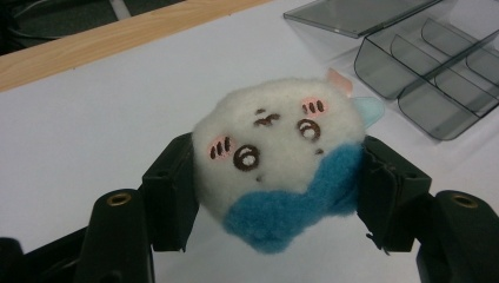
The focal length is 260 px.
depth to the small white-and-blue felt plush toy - 7 cm
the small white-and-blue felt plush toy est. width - 4 cm
